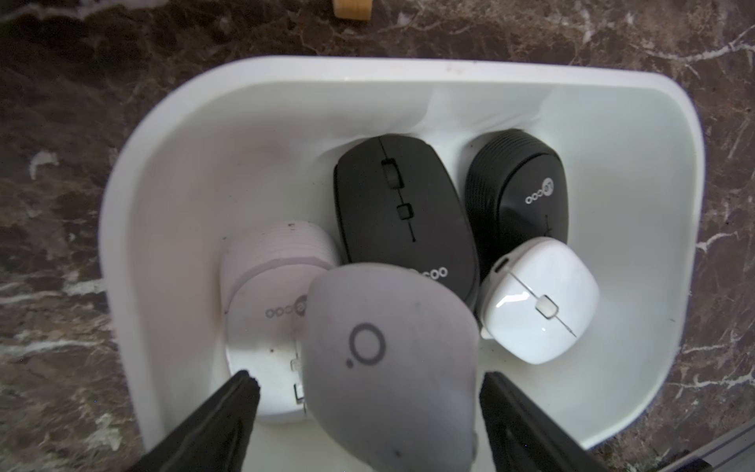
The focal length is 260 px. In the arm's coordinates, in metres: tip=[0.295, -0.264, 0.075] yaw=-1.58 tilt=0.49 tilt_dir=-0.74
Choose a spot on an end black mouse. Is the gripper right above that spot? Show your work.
End black mouse: at (399, 209)
Going straight down, the gripper lands at: (369, 384)
Offset right in the picture ≈ 0.021 m
Offset up in the picture ≈ 0.059 m
Picture right, in the arm's axes = (cos(yaw), sin(yaw)) = (cos(-1.58), sin(-1.58)) = (-0.009, -1.000)
Picture up, in the arm's axes = (-sin(yaw), cos(yaw)) = (1.000, -0.009)
Move = offset right × picture right + offset up × picture up = 0.021 × (-0.009, -1.000) + 0.059 × (1.000, -0.009) = (0.059, -0.022) m
Goal = tip + move = (0.295, -0.264) + (0.059, -0.022) = (0.354, -0.286) m
Length of the move = √(0.059² + (-0.022)²) = 0.063 m
Lined up (within 0.02 m)? 0.063 ≥ 0.02, so no
